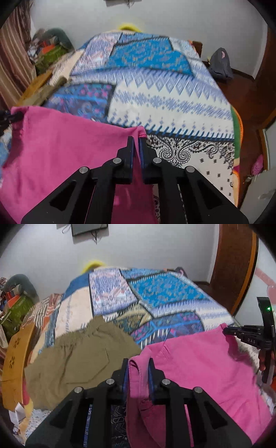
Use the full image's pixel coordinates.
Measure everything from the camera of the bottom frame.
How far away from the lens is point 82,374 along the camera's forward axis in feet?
0.60

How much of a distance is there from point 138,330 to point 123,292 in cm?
24.5

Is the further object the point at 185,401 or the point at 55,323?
the point at 55,323

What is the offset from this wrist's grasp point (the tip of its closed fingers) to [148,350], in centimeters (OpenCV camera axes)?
(1.4, -1.4, 1.6)

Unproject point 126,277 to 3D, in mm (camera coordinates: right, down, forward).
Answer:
(-60, -277, 455)

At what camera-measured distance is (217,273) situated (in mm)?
1323

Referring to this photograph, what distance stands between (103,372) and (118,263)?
1.33 meters

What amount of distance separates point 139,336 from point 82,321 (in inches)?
8.68

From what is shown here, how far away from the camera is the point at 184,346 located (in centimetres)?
14.6

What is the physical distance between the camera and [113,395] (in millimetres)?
66

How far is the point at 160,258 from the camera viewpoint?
1174 mm

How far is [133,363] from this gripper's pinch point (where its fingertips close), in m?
0.006

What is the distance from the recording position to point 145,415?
0.09 m

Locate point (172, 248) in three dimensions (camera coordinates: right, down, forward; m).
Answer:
(0.492, -1.235, 1.081)

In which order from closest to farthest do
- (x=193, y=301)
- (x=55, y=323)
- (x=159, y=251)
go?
(x=193, y=301) < (x=55, y=323) < (x=159, y=251)

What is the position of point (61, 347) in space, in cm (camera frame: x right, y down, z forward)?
(-20.7, 3.4, 23.0)

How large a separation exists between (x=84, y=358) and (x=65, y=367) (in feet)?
0.19

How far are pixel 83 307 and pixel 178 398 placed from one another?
1.307 ft

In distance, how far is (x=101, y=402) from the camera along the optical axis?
55 millimetres

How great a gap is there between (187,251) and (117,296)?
1623mm

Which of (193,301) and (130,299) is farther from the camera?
(130,299)

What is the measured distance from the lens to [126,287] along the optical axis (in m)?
0.41

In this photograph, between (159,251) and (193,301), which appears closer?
(193,301)

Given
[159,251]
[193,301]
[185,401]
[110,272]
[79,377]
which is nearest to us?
[185,401]

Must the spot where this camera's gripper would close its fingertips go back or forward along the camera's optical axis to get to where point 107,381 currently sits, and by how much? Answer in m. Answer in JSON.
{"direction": "back", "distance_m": 0.054}

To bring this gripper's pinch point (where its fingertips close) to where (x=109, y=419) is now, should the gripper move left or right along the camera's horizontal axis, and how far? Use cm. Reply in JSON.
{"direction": "left", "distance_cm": 1.7}

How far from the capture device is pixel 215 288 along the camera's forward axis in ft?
5.07
